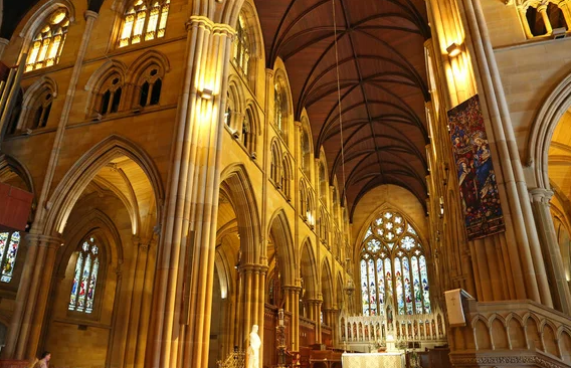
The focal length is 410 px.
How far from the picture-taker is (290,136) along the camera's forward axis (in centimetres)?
2008

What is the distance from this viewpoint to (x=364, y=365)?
12384mm

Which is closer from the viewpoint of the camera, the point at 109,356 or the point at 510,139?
the point at 510,139

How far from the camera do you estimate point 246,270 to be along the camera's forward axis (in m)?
13.9

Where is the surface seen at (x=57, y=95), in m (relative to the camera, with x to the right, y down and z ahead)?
(-7.75, -3.03, 14.02)

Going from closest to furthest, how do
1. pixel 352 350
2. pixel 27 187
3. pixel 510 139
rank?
pixel 510 139
pixel 27 187
pixel 352 350

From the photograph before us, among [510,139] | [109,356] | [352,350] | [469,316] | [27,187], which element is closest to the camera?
[469,316]

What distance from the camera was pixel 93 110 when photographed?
13444 millimetres

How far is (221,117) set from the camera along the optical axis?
38.3 ft

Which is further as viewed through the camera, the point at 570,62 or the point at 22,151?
the point at 22,151

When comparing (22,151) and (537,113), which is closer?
(537,113)

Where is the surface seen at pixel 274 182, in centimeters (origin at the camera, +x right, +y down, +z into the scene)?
(-43, -6, 1683)

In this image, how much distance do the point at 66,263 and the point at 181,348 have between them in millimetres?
9932

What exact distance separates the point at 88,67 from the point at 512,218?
1349 cm

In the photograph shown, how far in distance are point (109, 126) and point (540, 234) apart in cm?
1166

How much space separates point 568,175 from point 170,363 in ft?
49.1

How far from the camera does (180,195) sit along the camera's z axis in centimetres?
1033

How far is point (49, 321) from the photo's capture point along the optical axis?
15.5 meters

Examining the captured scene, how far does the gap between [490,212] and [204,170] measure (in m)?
6.79

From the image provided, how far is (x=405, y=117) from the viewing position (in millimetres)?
24251

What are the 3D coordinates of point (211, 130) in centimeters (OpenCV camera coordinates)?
(-203, -148, 1135)

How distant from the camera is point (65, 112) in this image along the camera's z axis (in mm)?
13406

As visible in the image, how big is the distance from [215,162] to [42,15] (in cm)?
1123
